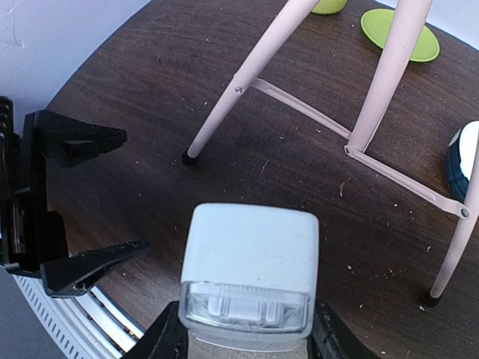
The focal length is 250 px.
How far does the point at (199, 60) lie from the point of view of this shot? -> 386 millimeters
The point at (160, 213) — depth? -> 296 millimeters
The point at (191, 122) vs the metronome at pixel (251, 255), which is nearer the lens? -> the metronome at pixel (251, 255)
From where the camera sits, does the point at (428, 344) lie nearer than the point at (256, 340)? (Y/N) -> N
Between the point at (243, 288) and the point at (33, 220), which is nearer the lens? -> the point at (243, 288)
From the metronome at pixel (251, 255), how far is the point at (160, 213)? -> 245 millimeters
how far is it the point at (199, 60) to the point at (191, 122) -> 129 millimeters
